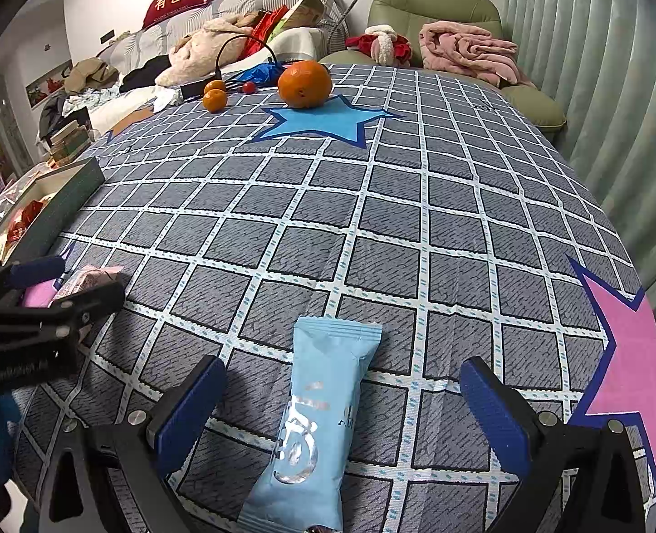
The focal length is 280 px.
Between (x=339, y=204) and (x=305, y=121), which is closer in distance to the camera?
(x=339, y=204)

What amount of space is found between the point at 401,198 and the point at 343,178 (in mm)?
45

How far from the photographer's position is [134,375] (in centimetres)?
10.7

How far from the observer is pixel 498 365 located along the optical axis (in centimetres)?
10.6

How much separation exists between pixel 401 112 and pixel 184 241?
0.913 feet

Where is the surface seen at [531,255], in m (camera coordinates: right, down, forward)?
(0.131, -0.009, 0.146)

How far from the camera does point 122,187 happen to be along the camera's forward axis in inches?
8.78

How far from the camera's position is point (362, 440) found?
0.092 metres

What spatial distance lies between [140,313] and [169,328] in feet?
0.084

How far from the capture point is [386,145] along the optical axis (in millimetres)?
227

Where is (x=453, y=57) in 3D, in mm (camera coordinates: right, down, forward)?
(506, -884, 840)

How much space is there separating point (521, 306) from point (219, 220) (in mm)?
189

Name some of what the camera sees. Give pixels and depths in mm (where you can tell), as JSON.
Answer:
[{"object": "large orange", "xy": [305, 85], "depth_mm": 263}, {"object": "checked table", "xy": [429, 222], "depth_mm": 165}, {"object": "grey cloth", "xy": [384, 222], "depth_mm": 165}, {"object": "blue star", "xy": [325, 124], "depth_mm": 263}, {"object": "pink star", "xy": [629, 354]}, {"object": "light blue snack packet", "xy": [311, 426], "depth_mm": 87}]

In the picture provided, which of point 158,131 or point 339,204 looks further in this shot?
point 158,131

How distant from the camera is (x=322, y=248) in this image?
0.153 metres

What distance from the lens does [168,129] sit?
0.311m

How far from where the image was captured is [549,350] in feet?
0.348

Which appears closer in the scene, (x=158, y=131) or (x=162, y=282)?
(x=162, y=282)
